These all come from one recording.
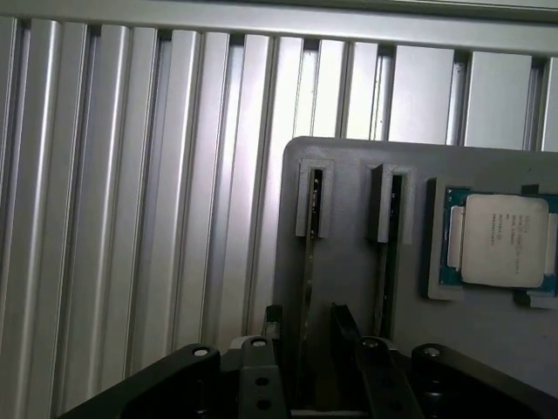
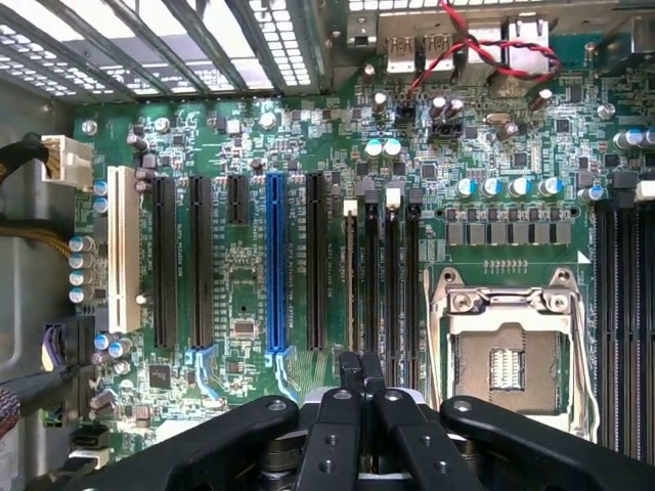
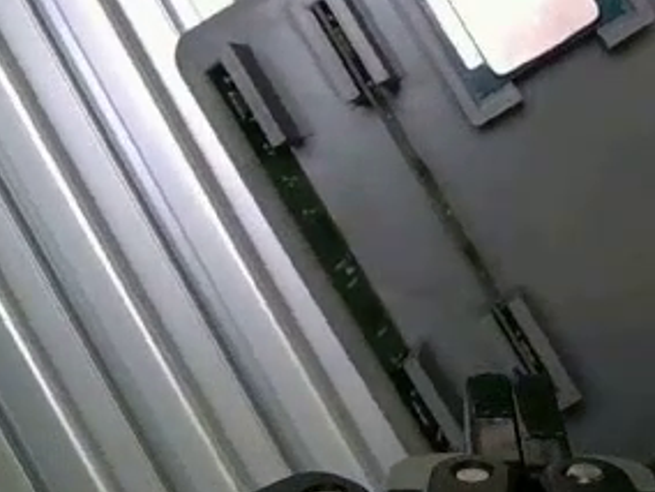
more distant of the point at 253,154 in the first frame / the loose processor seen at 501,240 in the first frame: The point at 253,154 in the first frame
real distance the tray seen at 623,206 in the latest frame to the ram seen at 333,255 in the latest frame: 3.6 inches
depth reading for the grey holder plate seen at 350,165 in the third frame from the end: 6.8 inches
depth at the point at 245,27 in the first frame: 7.3 inches
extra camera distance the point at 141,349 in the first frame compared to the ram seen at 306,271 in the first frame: 1.3 inches
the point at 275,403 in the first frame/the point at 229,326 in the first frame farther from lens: The point at 229,326 in the first frame
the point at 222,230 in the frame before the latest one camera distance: 8.5 inches
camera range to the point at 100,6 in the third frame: 12.1 inches
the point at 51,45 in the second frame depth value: 6.2 inches
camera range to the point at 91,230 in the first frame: 7.4 inches
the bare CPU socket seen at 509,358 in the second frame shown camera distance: 7.9 inches
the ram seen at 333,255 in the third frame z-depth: 10.9 inches
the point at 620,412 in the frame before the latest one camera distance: 7.7 inches
